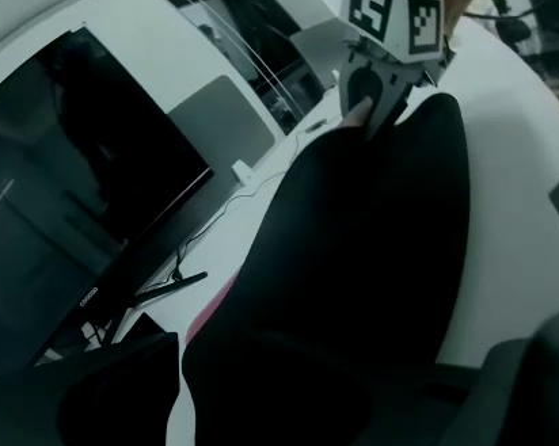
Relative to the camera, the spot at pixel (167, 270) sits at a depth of 393 millimetres.
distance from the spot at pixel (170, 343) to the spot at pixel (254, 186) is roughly 435 millimetres
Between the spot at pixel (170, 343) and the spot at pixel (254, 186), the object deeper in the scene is the spot at pixel (254, 186).
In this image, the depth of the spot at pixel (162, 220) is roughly 302 millimetres.
